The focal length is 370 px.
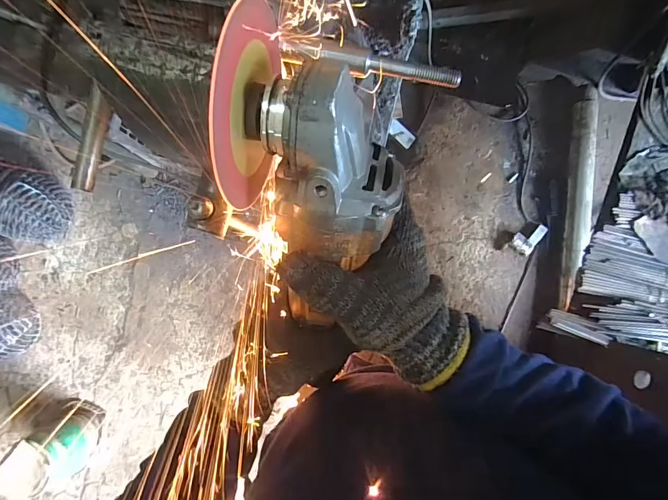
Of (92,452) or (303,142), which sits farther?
(92,452)

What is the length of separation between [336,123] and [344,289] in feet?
0.328

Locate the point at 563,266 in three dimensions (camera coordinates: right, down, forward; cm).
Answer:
(74.7, 5.4, 119.2)

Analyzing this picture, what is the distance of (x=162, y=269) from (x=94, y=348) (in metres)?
0.396

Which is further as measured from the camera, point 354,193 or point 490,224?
point 490,224

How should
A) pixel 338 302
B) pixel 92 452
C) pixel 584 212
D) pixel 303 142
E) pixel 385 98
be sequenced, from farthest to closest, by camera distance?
pixel 92 452
pixel 584 212
pixel 385 98
pixel 338 302
pixel 303 142

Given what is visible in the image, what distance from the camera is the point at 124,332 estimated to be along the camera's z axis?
1.354 metres

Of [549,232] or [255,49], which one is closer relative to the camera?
[255,49]

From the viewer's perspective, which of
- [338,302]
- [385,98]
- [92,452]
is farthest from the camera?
[92,452]

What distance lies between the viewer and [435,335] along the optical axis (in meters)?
0.258

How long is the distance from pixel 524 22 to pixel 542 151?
40.2cm

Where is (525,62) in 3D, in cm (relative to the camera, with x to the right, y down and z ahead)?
(63.5, -62.3, 121.6)

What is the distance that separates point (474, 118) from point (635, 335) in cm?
81.6

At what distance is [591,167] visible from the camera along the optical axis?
1176 mm

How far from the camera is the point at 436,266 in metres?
1.273

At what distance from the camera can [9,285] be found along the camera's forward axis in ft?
4.366

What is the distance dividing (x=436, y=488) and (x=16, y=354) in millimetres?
1667

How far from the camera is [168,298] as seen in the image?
132.5 centimetres

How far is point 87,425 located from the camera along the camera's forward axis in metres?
1.262

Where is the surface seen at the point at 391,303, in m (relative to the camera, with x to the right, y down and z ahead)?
(0.037, 0.034, 0.236)

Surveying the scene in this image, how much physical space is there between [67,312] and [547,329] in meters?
1.573

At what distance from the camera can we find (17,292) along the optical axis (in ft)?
4.428

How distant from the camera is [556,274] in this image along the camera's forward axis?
120.2cm
